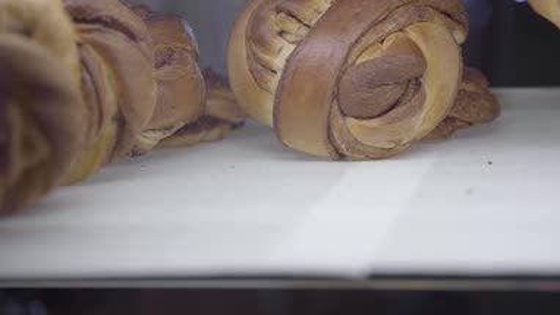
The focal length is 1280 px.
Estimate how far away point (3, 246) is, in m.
0.460
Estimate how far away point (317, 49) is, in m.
0.535
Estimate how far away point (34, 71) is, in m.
0.437
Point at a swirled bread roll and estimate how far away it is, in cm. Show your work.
Location: (354, 57)
Endpoints: (227, 54), (462, 63)
Size in pixels = √((462 - 227)² + (63 - 54)²) = 235 px
True size ≈ 10.0 cm
Distance from the camera = focal length · true size / size in pixels = 1280 · 10.0 / 235 = 54.5 cm
